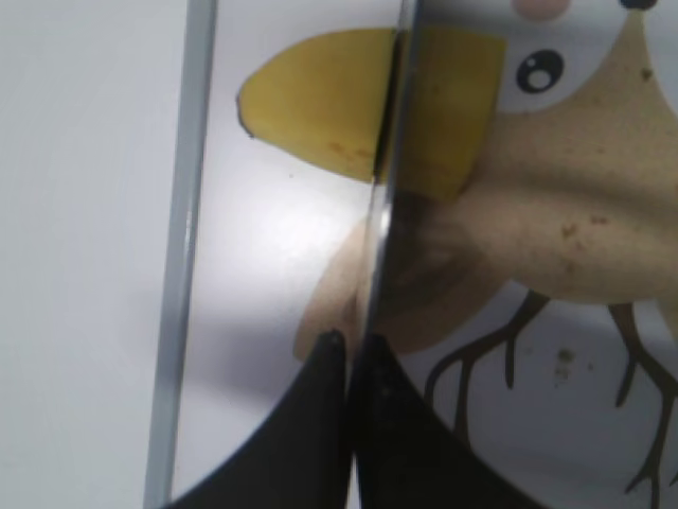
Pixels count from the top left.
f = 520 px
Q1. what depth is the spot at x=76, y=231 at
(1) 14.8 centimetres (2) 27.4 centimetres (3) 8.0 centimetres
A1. 1

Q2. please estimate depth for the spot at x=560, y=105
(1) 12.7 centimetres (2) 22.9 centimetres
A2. 1

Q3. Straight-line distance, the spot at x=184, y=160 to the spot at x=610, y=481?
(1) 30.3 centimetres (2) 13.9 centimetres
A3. 2

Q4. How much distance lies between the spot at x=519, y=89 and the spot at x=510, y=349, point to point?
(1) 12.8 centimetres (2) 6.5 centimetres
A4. 2

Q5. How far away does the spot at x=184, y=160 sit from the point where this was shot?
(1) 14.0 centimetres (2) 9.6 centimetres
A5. 1

